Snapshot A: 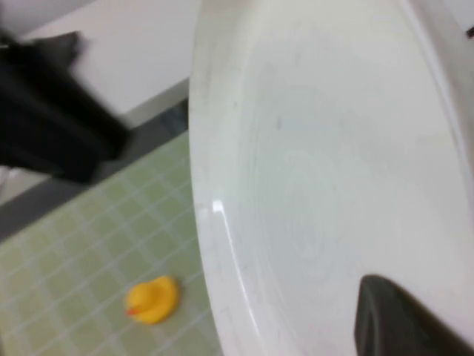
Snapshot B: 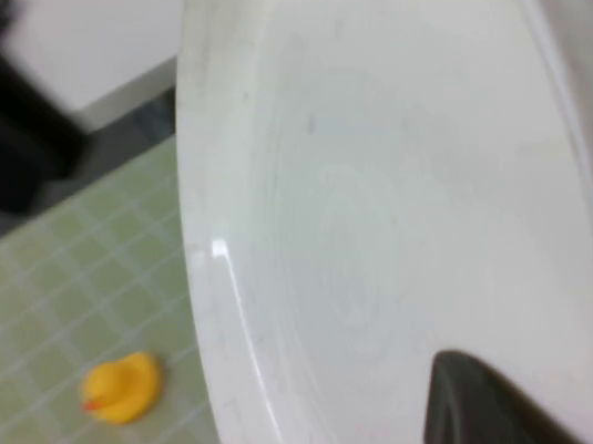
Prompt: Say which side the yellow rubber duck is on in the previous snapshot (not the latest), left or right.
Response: left

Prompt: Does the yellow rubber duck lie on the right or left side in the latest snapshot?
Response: left

